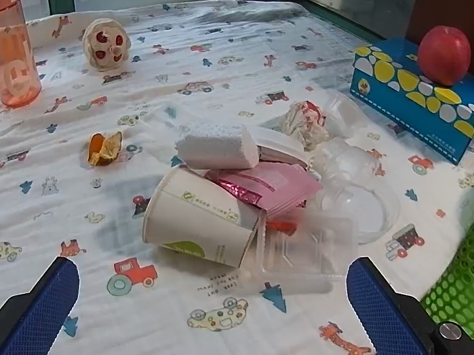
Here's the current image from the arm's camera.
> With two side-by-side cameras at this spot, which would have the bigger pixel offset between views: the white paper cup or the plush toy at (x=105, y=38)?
the white paper cup
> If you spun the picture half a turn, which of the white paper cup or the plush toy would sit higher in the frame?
the white paper cup
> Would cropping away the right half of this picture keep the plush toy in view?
yes
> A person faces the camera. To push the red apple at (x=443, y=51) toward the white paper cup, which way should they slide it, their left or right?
right
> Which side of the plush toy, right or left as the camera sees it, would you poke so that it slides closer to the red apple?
left
